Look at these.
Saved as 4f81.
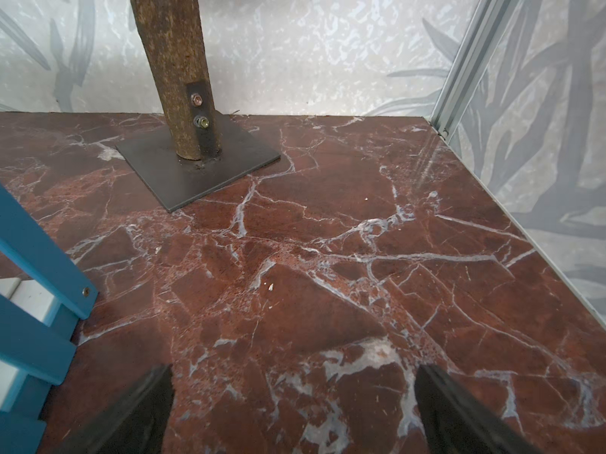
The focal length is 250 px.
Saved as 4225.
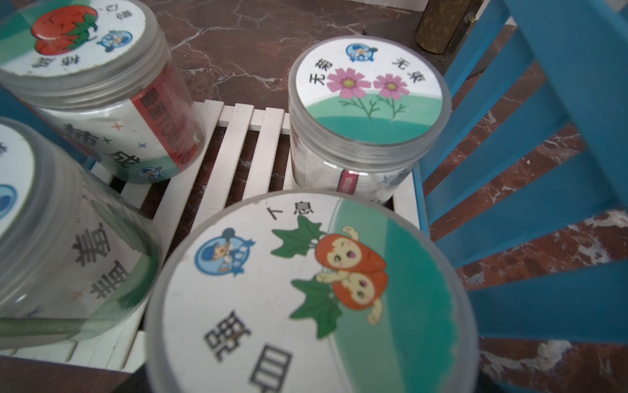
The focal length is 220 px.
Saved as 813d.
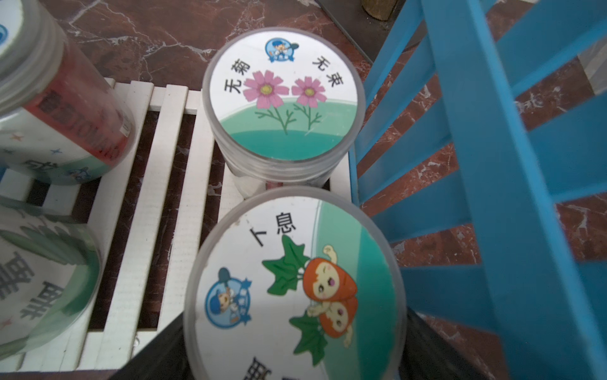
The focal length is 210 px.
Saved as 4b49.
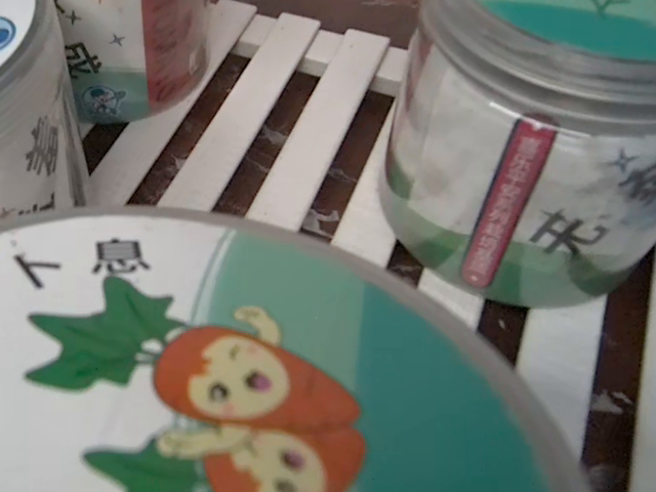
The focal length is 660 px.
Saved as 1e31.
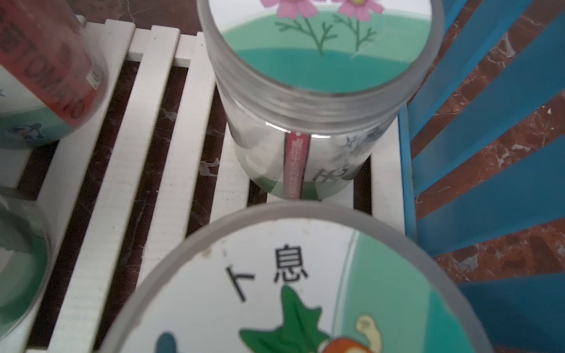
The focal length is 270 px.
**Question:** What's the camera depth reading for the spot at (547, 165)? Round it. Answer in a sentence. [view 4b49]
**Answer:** The distance from the camera to the spot at (547, 165) is 19 centimeters.

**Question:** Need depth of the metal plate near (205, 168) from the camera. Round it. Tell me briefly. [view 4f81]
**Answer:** The depth of the metal plate near (205, 168) is 28 centimeters.

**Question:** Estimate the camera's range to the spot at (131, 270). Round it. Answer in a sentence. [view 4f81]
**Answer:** Relative to the camera, the spot at (131, 270) sits at a depth of 20 centimeters.

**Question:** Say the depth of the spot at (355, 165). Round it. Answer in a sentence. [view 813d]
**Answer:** The distance from the camera to the spot at (355, 165) is 20 centimeters.

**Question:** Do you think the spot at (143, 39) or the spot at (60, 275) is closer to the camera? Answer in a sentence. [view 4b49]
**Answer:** Comparing the spot at (143, 39) with the spot at (60, 275), the nearer to the camera is the spot at (60, 275).

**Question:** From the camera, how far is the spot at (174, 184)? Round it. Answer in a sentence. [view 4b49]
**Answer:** Measured from the camera, the spot at (174, 184) is 24 centimeters away.

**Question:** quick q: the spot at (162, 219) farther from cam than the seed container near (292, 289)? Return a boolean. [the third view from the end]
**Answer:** True

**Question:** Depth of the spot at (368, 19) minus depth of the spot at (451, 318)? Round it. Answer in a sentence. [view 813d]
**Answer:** The extra depth of the spot at (368, 19) over the spot at (451, 318) is 20 centimeters.

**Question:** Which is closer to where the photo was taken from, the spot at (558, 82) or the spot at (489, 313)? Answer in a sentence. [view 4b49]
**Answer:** Comparing the spot at (558, 82) with the spot at (489, 313), the nearer to the camera is the spot at (558, 82).

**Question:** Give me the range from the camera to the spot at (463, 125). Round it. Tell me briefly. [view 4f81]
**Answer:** The depth of the spot at (463, 125) is 42 centimeters.

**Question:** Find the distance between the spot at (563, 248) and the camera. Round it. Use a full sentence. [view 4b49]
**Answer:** The distance from the camera to the spot at (563, 248) comes out to 21 centimeters.

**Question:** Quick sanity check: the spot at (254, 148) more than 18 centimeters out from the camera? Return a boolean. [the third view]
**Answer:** False

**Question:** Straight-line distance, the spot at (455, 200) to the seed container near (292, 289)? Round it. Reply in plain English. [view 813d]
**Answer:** Straight-line distance, the spot at (455, 200) to the seed container near (292, 289): 7 centimeters.

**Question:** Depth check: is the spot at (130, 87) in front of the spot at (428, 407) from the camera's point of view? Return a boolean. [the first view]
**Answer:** False

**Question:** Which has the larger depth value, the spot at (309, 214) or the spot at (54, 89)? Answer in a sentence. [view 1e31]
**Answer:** Measured from the camera, the farther of the spot at (309, 214) and the spot at (54, 89) is the spot at (54, 89).

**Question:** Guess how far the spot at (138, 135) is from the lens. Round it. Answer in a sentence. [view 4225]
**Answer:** From the lens, the spot at (138, 135) is about 14 centimeters away.

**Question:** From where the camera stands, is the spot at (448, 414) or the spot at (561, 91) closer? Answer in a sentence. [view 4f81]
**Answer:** Weighing the spot at (448, 414) against the spot at (561, 91) for camera distance, the nearer is the spot at (448, 414).

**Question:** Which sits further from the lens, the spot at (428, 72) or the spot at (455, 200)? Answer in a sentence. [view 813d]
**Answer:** Comparing the spot at (455, 200) with the spot at (428, 72), the object at greater depth is the spot at (428, 72).

